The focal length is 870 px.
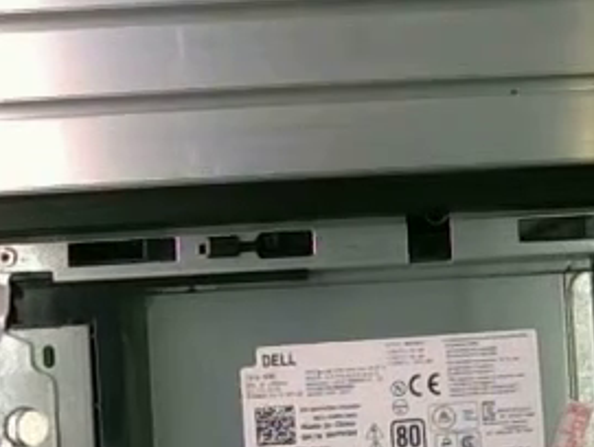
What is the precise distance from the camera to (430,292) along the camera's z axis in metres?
0.22

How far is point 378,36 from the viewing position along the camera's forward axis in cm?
39.6

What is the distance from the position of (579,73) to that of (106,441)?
11.13 inches

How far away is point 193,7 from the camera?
0.40m

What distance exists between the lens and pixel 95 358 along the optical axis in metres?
0.21

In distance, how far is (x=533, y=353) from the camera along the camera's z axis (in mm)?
222

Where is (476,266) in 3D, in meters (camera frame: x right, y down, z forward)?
(0.046, 0.011, 0.223)

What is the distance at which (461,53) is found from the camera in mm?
396

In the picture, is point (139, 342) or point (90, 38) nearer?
point (139, 342)

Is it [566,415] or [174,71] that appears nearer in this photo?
[566,415]

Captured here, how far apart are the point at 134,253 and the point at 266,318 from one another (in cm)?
3.7

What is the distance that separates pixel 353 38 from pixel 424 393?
0.707ft

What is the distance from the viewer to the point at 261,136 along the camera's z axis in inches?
15.31

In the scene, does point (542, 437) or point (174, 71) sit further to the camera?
point (174, 71)

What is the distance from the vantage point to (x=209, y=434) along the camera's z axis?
0.714 feet

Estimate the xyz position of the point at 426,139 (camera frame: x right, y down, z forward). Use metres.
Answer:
(0.057, -0.037, 0.391)

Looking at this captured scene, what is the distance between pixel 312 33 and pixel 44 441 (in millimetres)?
244

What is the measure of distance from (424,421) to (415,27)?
22.5 cm

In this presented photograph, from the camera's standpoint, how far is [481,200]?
0.22m

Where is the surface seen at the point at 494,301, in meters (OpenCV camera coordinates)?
(0.051, 0.020, 0.223)

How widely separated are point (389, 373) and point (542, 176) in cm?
6.3
